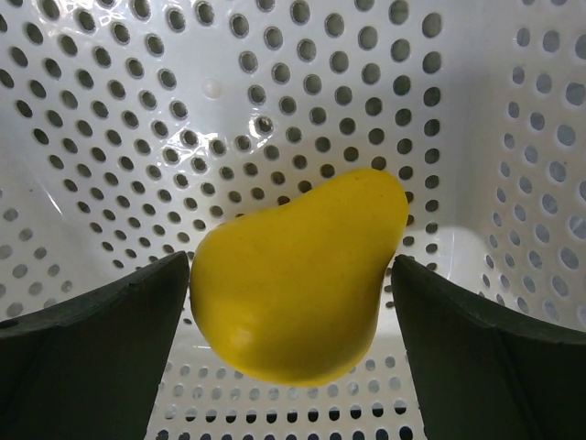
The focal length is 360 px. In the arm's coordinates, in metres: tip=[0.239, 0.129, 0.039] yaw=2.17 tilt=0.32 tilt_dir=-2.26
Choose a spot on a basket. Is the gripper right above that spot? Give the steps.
Basket: at (159, 119)
Spot straight below the gripper: (287, 262)
Offset right in the image ≈ -0.053 m
Offset up in the image ≈ 0.052 m
Image right, in the arm's axes = (cos(yaw), sin(yaw)) = (cos(2.17), sin(2.17)) = (-0.564, 0.826)
Image up, in the arm's axes = (-sin(yaw), cos(yaw)) = (-0.826, -0.564)
Move = offset right × image right + offset up × image up = -0.053 × (-0.564, 0.826) + 0.052 × (-0.826, -0.564) = (-0.013, -0.073) m
Goal = tip + move = (0.239, 0.129) + (-0.013, -0.073) = (0.226, 0.056) m
Length of the move = √((-0.013)² + (-0.073)²) = 0.074 m
Lined up (within 0.02 m)? 0.074 ≥ 0.02, so no
